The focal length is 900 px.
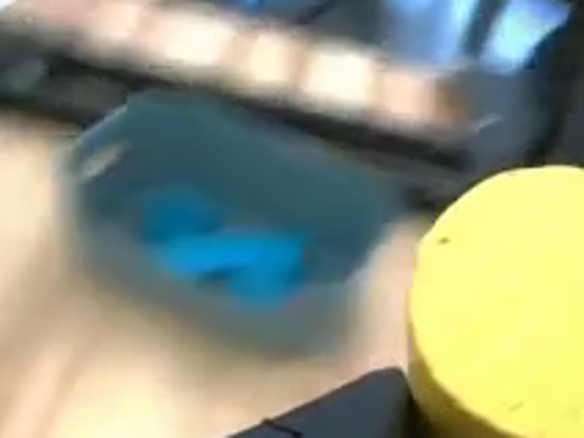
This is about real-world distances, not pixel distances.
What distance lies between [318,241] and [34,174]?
16.3cm

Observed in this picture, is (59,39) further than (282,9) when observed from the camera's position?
No

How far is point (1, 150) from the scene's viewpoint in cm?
54.2

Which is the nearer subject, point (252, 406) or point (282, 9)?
point (252, 406)

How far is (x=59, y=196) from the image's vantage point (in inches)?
20.42

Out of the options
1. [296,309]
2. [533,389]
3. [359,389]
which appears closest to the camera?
[533,389]

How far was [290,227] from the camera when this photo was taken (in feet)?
1.663

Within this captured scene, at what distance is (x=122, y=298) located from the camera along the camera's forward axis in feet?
1.532

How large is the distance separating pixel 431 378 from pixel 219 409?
357 mm

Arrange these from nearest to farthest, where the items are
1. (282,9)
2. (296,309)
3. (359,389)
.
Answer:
(359,389) < (296,309) < (282,9)

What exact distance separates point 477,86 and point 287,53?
0.479 feet

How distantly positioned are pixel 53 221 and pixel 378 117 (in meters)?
0.234

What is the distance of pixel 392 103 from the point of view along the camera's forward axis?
0.661 metres

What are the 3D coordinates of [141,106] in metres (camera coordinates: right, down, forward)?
(-0.077, -0.059, 0.496)

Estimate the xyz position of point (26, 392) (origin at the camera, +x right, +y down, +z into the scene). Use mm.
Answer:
(-115, 77, 415)

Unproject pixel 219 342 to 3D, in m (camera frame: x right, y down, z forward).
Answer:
(-0.035, 0.062, 0.454)

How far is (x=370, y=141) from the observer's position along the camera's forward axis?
0.598 m

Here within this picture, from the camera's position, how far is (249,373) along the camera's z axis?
0.444 metres

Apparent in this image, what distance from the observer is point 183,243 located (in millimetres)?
482

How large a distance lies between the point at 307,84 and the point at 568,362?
59.7 centimetres

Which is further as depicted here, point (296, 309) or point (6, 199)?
point (6, 199)

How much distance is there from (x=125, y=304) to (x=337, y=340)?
108 mm

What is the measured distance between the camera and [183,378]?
434mm
